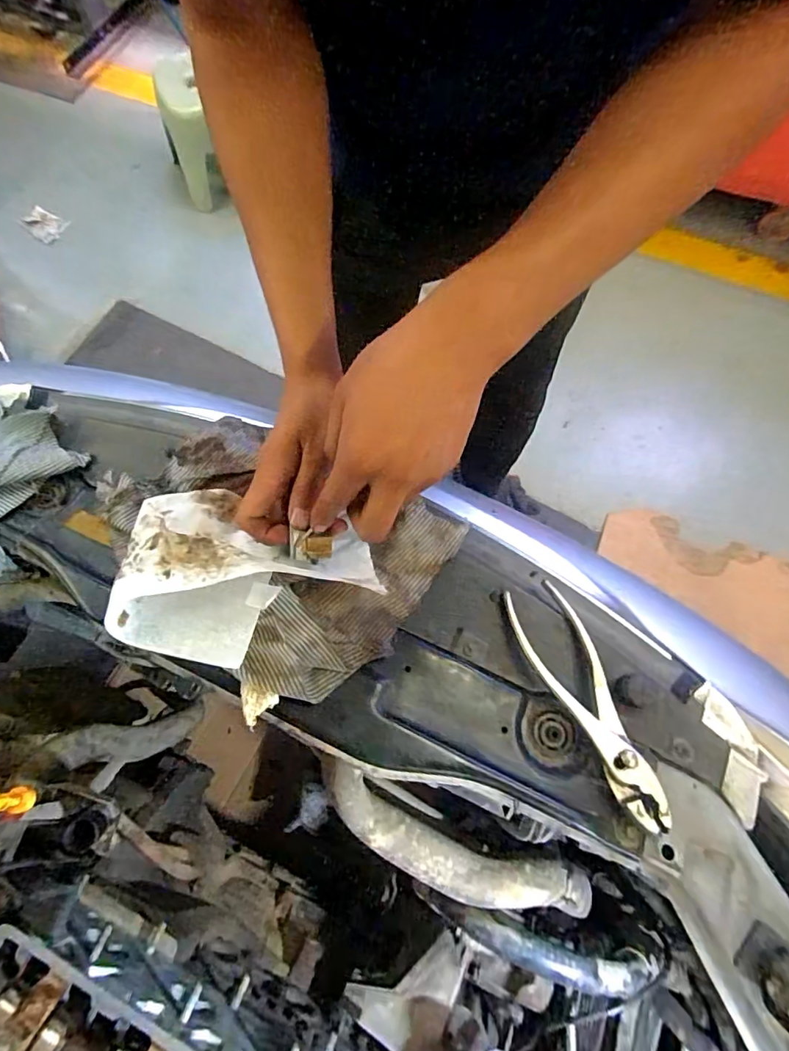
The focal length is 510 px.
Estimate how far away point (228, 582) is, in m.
0.371
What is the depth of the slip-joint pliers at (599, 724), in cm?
40.8
